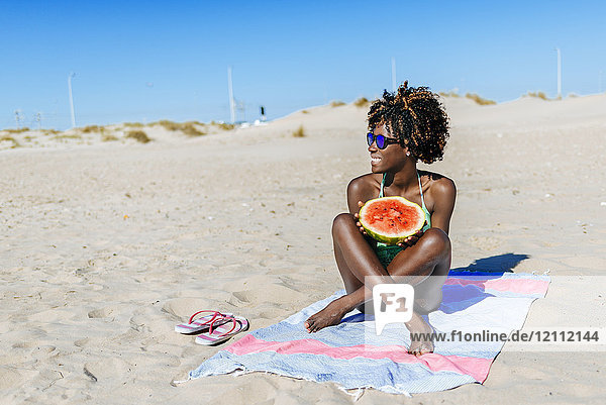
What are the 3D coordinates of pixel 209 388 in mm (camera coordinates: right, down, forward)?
(-463, 921, 2779)

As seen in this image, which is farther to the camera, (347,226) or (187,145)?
(187,145)

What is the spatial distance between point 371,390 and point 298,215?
5.11 m

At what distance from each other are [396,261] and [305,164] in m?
11.3

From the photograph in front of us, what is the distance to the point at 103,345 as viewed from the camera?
3.38 meters

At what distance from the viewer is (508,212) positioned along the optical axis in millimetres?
7141

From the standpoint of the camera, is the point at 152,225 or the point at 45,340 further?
the point at 152,225

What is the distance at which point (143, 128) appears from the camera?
30234mm

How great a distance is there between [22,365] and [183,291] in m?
1.47

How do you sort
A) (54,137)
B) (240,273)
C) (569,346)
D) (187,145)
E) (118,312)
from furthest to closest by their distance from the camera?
(54,137), (187,145), (240,273), (118,312), (569,346)

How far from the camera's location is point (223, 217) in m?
7.75

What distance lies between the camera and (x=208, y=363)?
300 cm

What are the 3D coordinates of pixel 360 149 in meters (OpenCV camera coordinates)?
(1.73, -1.60, 17.05)

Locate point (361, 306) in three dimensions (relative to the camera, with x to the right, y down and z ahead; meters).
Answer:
(0.37, 0.67, 3.60)

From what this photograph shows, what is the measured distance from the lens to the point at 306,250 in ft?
18.7

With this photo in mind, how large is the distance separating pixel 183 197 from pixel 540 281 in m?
7.02

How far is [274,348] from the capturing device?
10.2ft

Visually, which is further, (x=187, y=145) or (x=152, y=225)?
(x=187, y=145)

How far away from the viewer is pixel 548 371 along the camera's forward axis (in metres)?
2.81

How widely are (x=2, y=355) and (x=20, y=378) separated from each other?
36cm

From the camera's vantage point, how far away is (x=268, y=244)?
19.7 ft

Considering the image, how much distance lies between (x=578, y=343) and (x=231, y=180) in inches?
375

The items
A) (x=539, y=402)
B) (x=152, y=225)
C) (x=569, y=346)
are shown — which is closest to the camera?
(x=539, y=402)
